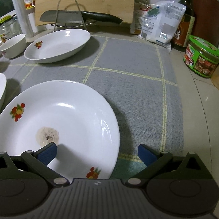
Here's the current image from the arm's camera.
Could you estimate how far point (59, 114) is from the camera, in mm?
Point (59, 114) sits about 167 millimeters away.
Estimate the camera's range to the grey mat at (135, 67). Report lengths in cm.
The camera is 24 centimeters from the grey mat at (135, 67).
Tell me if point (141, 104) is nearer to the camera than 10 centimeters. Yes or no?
No
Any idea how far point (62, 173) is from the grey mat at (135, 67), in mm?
It's about 228 millimeters.
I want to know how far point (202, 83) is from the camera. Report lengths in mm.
Around 236 millimeters.
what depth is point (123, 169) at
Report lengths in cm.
Estimated at 14 centimeters.
